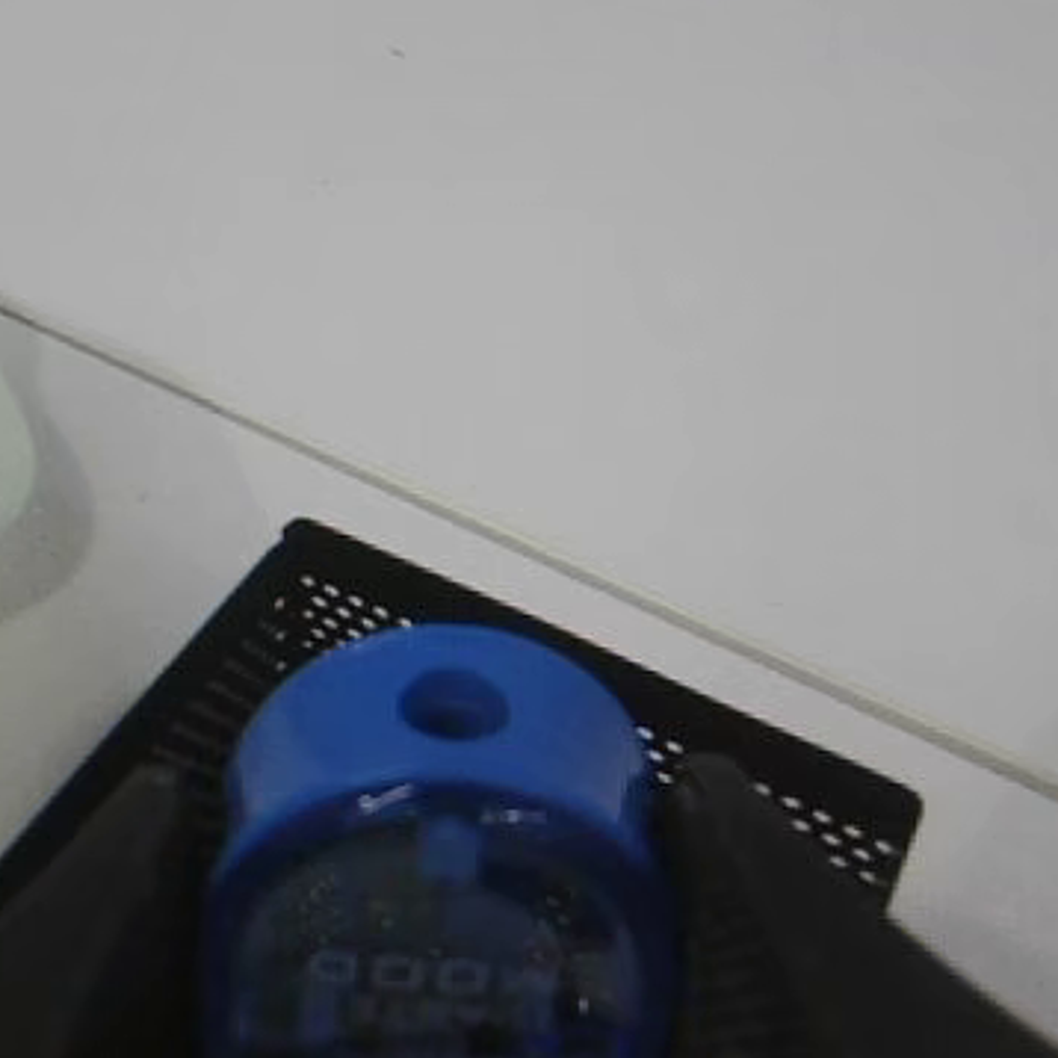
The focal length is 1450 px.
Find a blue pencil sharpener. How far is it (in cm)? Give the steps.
Position in the image: (438, 902)
Edges: (217, 870), (660, 870)
Size in the image = 660 - 217 = 443 px
Physical size: about 3.1 cm
Depth = focal length * physical size / size in the image = 1450 * 3.1 / 443 = 10.1 cm
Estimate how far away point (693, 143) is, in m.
0.42
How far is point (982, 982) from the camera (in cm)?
24.4
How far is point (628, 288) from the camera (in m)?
0.37
